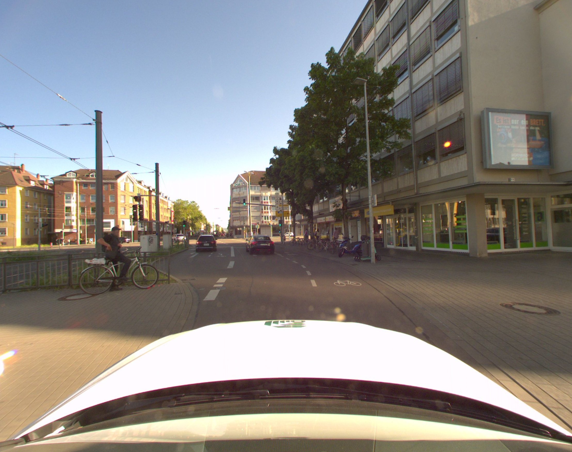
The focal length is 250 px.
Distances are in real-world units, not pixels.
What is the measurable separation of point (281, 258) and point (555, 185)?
513 inches

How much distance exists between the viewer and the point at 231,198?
79.4m

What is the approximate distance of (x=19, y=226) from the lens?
60350 mm

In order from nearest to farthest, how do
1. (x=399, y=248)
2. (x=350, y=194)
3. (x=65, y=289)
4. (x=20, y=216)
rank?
(x=65, y=289) < (x=399, y=248) < (x=350, y=194) < (x=20, y=216)

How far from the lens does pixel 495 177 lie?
12369mm

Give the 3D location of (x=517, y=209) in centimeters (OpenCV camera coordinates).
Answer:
(1308, -94, 1447)

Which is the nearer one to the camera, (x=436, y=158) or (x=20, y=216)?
(x=436, y=158)

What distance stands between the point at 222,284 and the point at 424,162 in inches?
672

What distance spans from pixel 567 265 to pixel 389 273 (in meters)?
6.65

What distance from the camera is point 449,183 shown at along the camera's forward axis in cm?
1361

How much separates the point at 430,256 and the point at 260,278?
31.5ft

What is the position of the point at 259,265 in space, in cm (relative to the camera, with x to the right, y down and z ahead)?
(-130, 186, 1207)

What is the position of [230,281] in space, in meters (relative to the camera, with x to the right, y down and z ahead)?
(-1.73, 1.71, 7.85)

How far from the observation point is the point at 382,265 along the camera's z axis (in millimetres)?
10675

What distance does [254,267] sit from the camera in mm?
11306

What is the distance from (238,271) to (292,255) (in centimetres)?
769

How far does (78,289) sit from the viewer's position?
6.74m

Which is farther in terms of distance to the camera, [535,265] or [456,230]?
[456,230]

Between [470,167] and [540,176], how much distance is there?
13.1 feet

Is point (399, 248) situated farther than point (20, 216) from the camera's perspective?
No

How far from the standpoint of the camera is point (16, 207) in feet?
196

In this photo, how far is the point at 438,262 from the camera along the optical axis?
10.9 meters

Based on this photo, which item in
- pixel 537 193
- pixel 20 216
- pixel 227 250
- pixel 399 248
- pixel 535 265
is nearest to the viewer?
pixel 535 265
